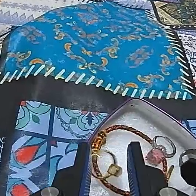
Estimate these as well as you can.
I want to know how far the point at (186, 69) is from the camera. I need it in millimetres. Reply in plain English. The camera is 277 mm from the point at (186, 69).
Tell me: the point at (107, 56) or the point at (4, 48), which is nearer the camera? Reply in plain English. The point at (4, 48), it seems.
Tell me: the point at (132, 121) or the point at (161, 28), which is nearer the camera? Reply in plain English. The point at (132, 121) is the nearer one.
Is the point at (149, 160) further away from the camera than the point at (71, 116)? no
